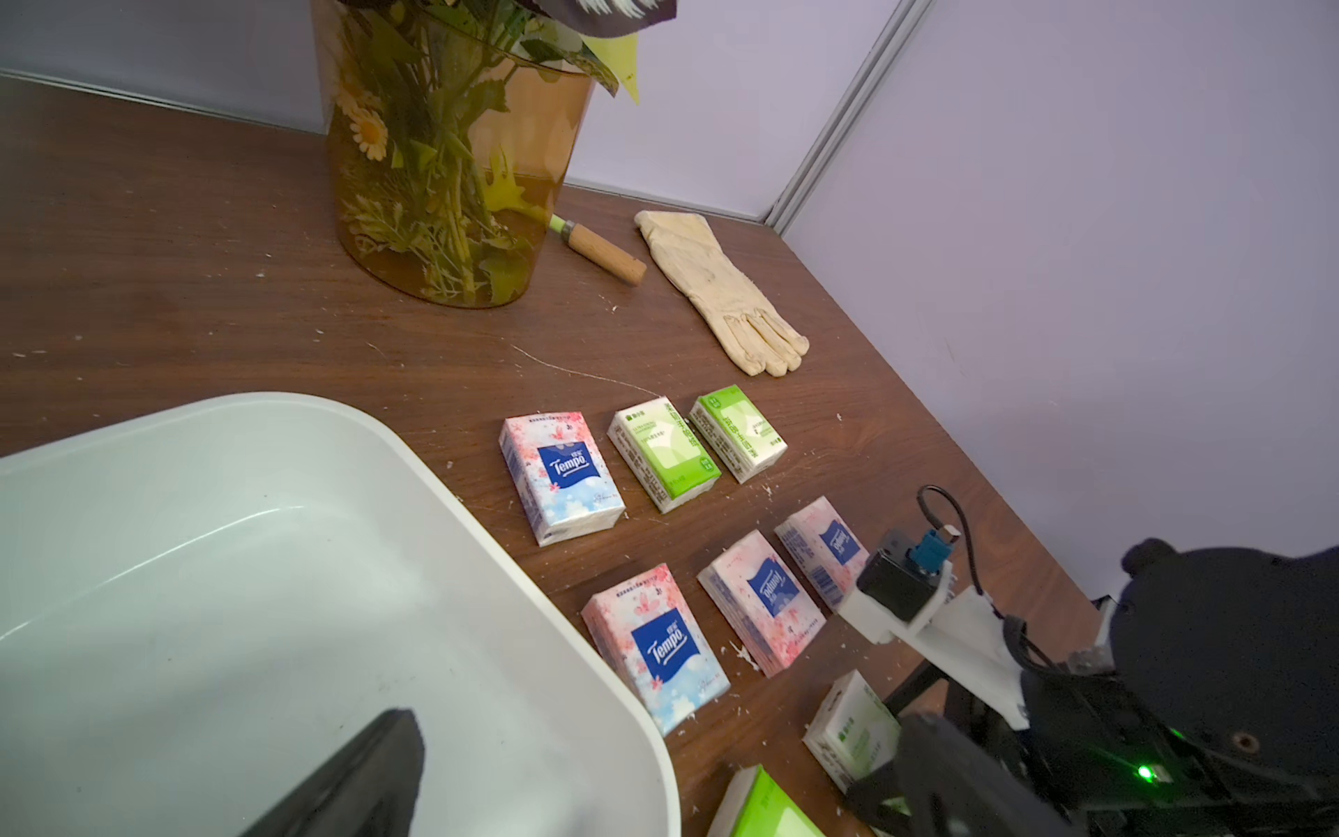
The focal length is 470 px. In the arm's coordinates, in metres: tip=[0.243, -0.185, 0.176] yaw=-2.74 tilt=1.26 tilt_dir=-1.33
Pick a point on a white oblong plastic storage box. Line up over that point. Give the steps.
White oblong plastic storage box: at (253, 582)
Going straight down, the gripper lands at: (503, 829)
Error right in the picture ≈ -0.128 m
Error up in the picture ≈ 0.075 m
Picture right, in the arm's axes = (cos(yaw), sin(yaw)) = (cos(-2.74), sin(-2.74)) = (-0.920, -0.391)
Picture up, in the arm's axes = (-sin(yaw), cos(yaw)) = (0.391, -0.920)
Move = error right × picture right + error up × picture up = -0.128 × (-0.920, -0.391) + 0.075 × (0.391, -0.920) = (0.147, -0.019) m
New position = tip + move = (0.243, -0.185) + (0.147, -0.019) = (0.390, -0.204) m
Distance to move = √(0.147² + (-0.019)²) = 0.148 m
Lined up already (within 0.02 m)? 0.148 ≥ 0.02, so no
